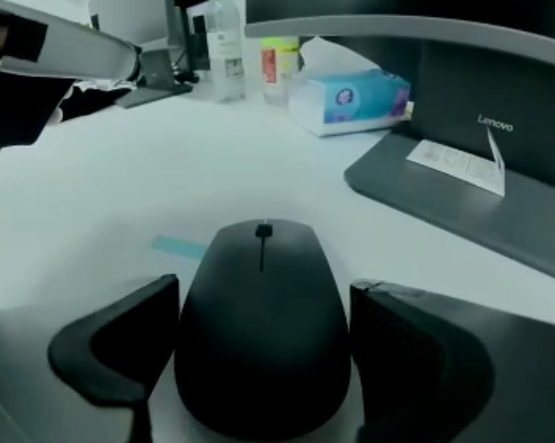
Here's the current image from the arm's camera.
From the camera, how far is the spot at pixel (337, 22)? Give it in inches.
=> approx. 5.9in
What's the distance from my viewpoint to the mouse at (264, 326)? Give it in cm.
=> approx. 9.1cm
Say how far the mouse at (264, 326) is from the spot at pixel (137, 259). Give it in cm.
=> approx. 9.3cm
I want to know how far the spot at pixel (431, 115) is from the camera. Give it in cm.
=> approx. 20.5cm
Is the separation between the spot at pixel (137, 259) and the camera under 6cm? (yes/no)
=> no
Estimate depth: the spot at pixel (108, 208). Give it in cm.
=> approx. 17.1cm
